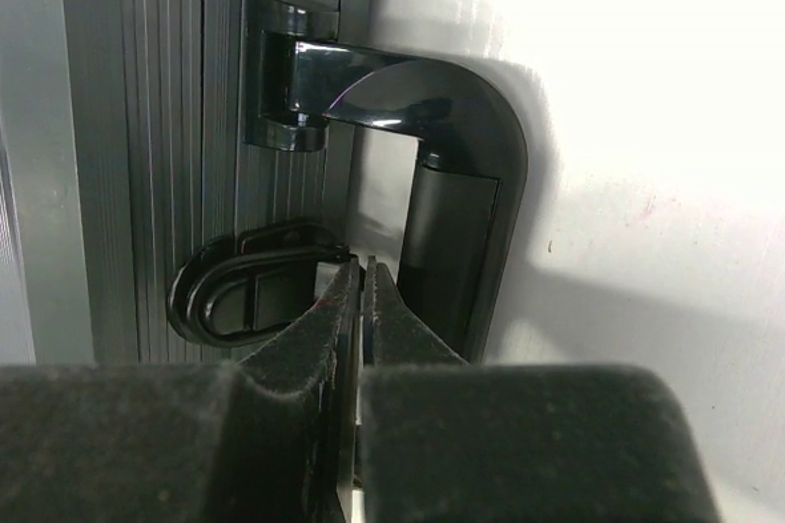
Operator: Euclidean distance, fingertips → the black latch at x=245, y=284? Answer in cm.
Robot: 4 centimetres
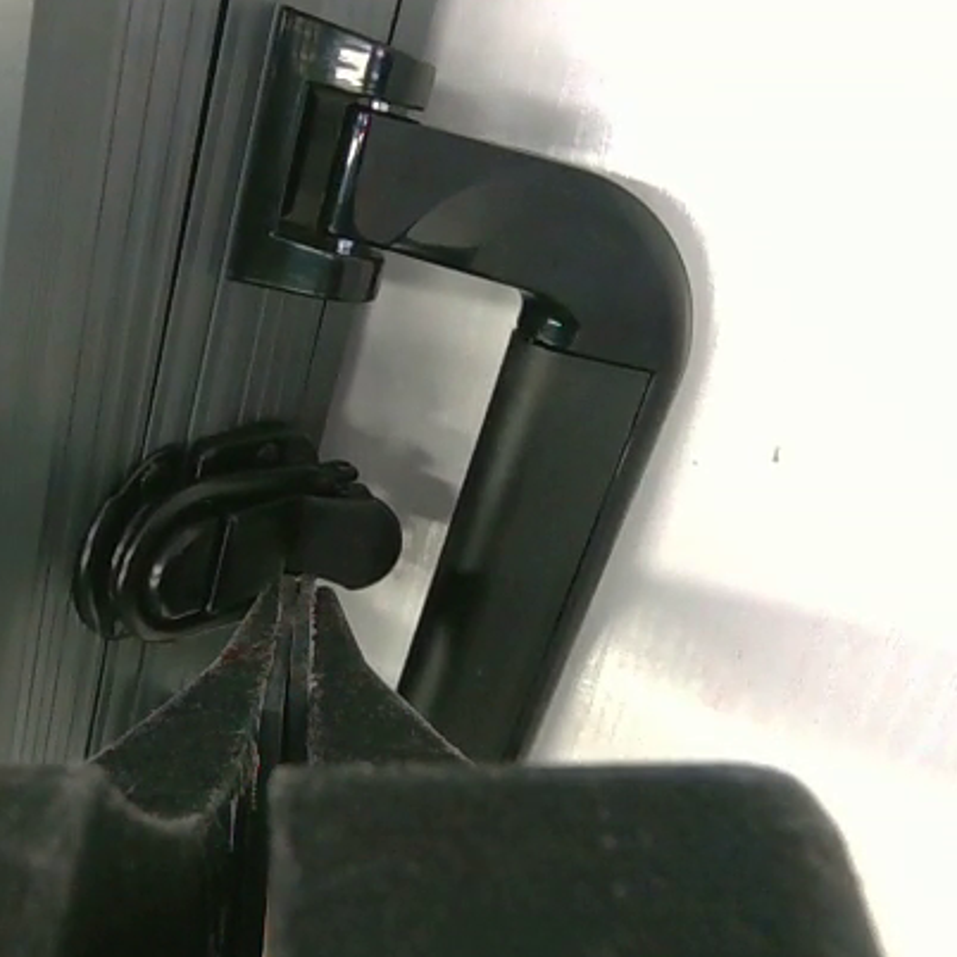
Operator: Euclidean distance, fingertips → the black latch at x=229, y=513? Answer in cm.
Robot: 2 centimetres
